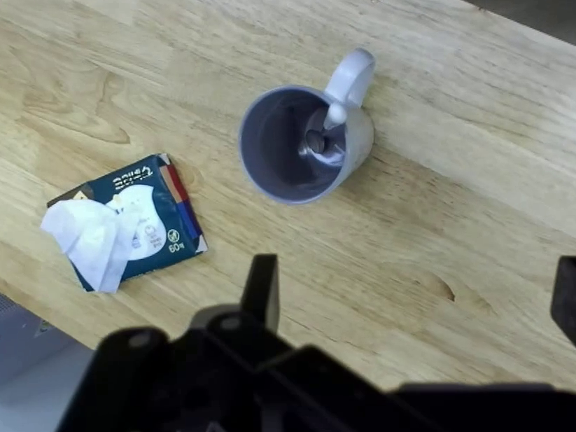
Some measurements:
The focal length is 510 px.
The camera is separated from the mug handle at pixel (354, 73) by 364 millimeters.
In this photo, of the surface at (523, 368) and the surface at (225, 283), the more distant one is the surface at (225, 283).
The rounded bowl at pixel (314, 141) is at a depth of 471 millimeters.
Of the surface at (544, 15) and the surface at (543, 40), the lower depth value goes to the surface at (543, 40).
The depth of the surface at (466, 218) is 453 millimeters.
